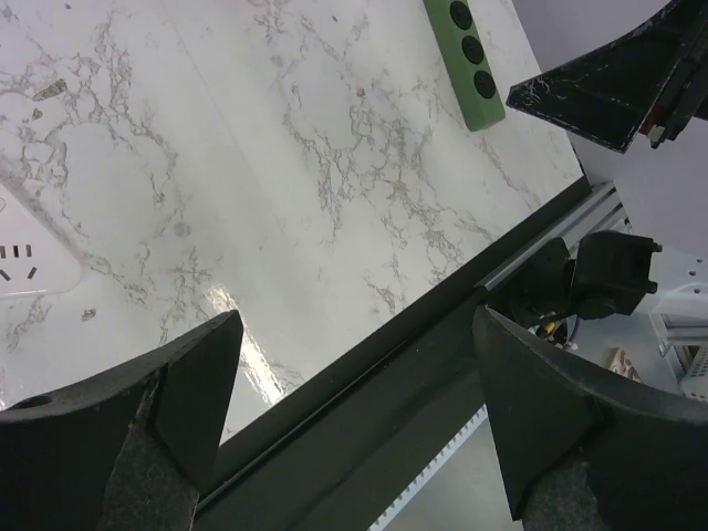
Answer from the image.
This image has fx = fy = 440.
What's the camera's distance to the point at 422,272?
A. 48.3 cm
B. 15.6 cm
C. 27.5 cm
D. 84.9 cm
A
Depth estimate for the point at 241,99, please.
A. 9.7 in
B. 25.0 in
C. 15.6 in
C
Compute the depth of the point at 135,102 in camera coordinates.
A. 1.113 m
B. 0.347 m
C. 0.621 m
B
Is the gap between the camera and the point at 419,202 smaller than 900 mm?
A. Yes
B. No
A
